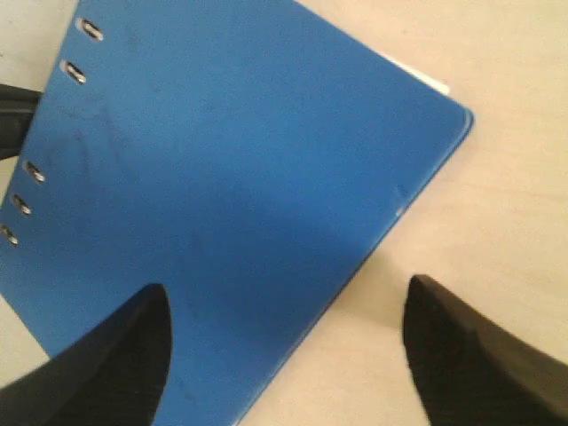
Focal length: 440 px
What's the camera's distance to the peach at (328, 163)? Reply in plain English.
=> There isn't a peach in this view.
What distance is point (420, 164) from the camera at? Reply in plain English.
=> It's 11.4 cm away.
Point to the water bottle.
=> I can't answer that: there isn't a water bottle in the photo.
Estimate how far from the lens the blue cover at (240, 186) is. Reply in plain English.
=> Somewhere near 14.3 cm.
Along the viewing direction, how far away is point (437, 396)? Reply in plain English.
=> It's about 6.6 cm away.
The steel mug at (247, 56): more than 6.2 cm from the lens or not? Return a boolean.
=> I don't see a steel mug.
